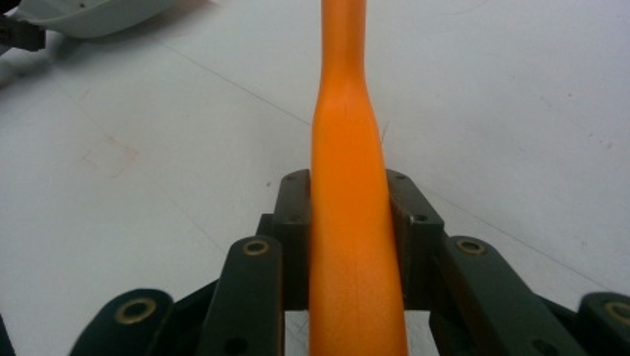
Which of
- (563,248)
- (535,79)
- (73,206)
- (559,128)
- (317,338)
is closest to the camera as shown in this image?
(317,338)

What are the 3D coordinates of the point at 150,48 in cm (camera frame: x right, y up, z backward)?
(-15.4, 12.2, -30.3)

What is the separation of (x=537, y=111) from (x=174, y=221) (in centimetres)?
21.7

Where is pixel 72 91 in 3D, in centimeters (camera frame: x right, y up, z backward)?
(-22.2, 7.9, -29.3)

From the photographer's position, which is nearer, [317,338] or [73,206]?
[317,338]

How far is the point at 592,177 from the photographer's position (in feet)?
0.506

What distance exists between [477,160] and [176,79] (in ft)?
0.771

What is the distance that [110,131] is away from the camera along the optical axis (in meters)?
0.249

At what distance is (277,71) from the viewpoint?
245mm

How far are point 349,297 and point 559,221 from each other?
128 millimetres

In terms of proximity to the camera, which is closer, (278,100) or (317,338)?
(317,338)

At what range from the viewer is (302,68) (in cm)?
24.1

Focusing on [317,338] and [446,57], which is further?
[446,57]

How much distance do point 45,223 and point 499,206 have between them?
275 mm

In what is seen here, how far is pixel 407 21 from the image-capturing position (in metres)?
0.246

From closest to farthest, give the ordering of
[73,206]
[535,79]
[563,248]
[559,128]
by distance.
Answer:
1. [563,248]
2. [559,128]
3. [535,79]
4. [73,206]

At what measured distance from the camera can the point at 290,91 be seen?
0.230 metres

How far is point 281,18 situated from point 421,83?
14.6 centimetres

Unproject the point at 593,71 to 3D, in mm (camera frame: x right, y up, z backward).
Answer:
(162, 61, -186)

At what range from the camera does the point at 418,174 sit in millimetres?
174

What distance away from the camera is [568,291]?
132 mm

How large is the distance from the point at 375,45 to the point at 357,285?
20.8 centimetres

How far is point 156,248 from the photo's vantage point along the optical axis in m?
0.183
